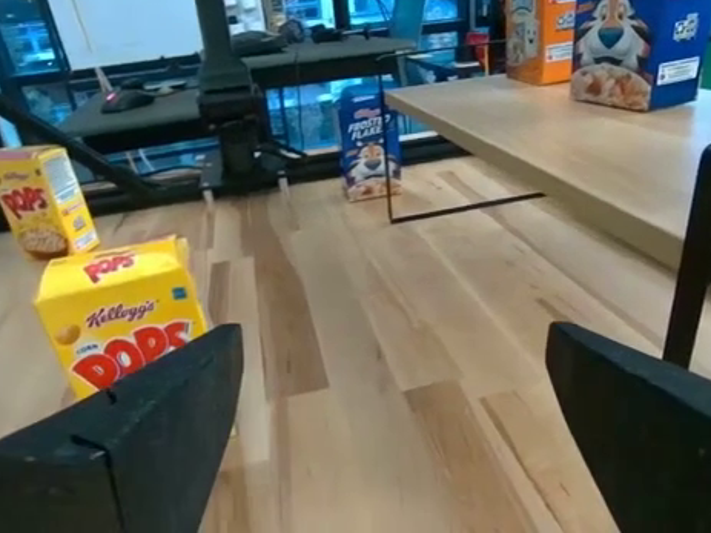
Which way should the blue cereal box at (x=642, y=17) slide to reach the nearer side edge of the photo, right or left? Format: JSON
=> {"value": "right"}
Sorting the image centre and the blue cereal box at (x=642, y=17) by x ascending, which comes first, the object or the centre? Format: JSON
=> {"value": "the centre"}
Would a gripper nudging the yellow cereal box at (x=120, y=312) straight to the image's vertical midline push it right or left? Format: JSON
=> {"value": "right"}
